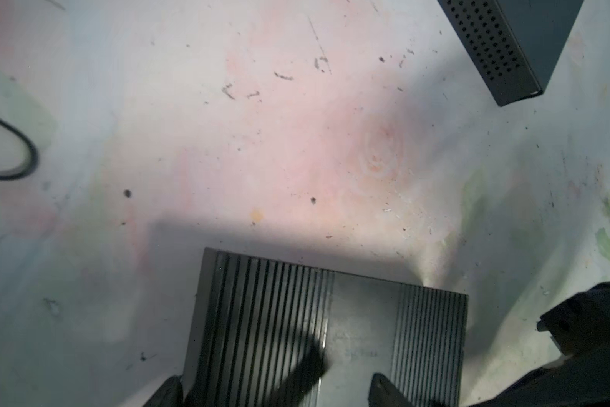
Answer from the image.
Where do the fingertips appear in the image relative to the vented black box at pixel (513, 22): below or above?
The fingertips appear below the vented black box at pixel (513, 22) in the image.
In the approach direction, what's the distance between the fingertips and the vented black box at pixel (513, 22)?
Roughly 14.1 cm ahead of the tips.
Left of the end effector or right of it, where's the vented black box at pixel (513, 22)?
Looks like right.
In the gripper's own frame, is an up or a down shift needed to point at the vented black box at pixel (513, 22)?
Move the gripper up.
